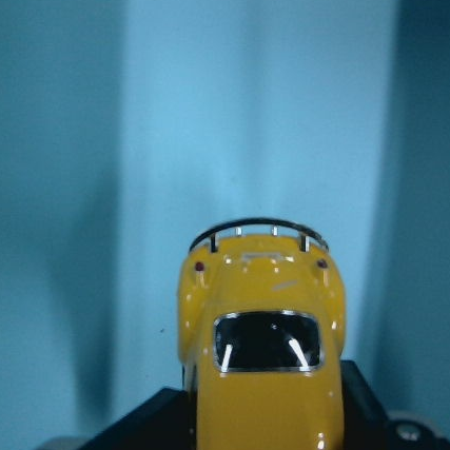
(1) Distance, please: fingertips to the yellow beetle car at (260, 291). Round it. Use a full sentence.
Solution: The yellow beetle car at (260, 291) is located 5 cm from the end effector's fingertips.
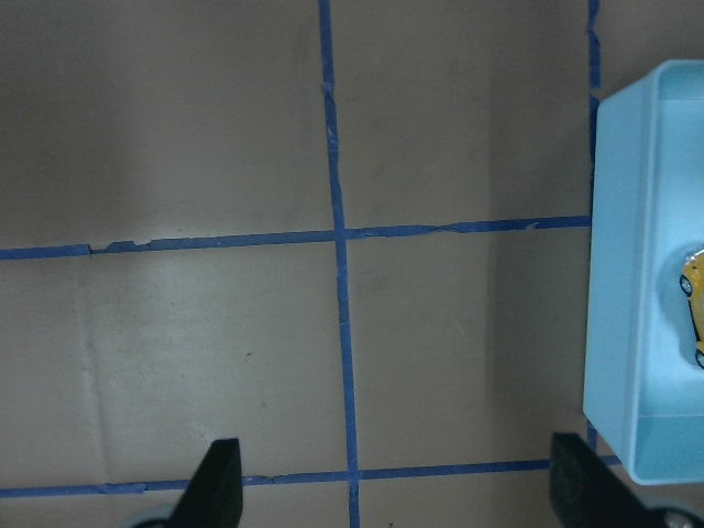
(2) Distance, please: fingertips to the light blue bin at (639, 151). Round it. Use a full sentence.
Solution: The light blue bin at (639, 151) is located 33 cm from the end effector's fingertips.
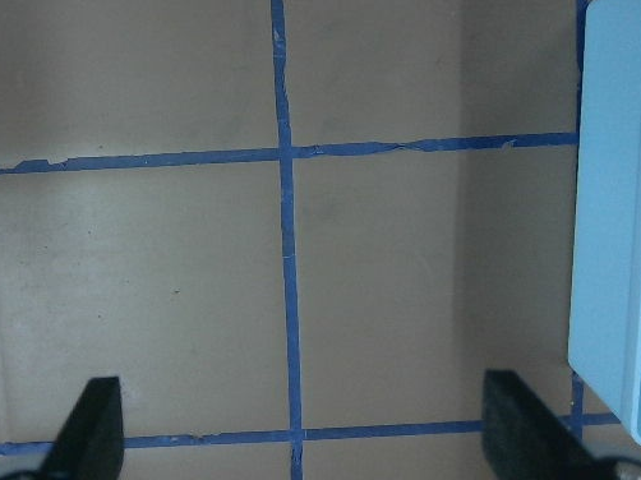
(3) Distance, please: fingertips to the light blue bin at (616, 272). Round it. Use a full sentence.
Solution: The light blue bin at (616, 272) is located 35 cm from the end effector's fingertips.
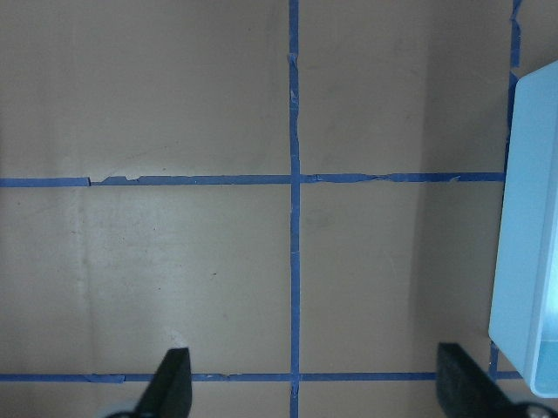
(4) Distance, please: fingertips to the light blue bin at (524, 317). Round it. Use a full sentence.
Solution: The light blue bin at (524, 317) is located 33 cm from the end effector's fingertips.
